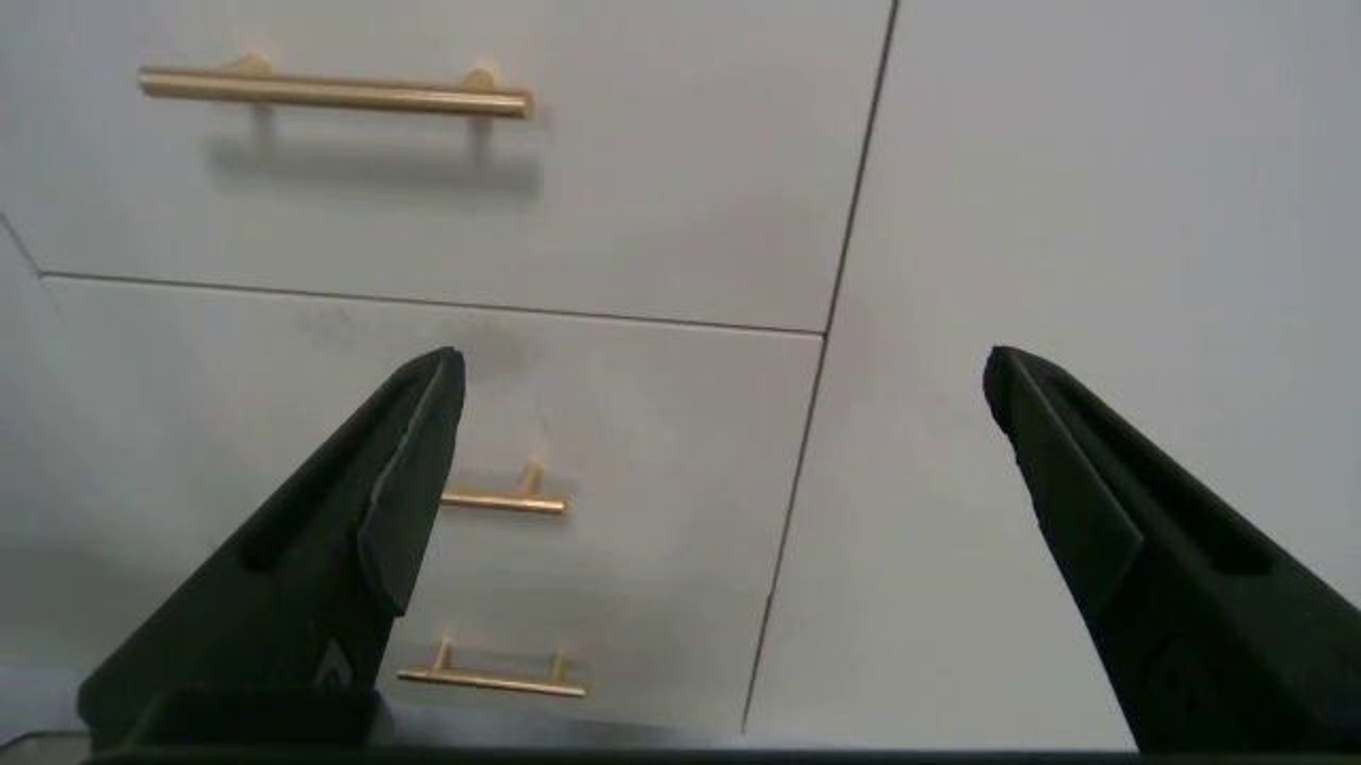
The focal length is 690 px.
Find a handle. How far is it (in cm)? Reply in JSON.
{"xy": [243, 83], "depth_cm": 24.3}
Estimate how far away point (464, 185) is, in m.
0.294
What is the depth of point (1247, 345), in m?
0.320
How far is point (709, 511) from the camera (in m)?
0.425
